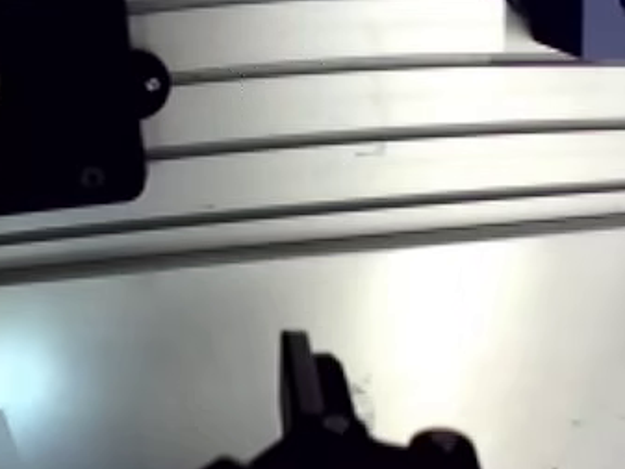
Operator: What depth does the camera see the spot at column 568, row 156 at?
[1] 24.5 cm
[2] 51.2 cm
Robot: 2
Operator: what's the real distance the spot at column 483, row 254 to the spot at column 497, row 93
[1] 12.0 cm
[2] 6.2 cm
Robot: 1
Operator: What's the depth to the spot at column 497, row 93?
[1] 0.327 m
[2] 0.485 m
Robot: 2
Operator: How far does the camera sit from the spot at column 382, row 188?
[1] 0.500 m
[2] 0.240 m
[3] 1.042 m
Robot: 1
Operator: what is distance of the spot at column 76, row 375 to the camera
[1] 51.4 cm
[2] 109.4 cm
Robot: 1
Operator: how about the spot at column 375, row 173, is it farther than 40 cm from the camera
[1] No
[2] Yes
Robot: 2
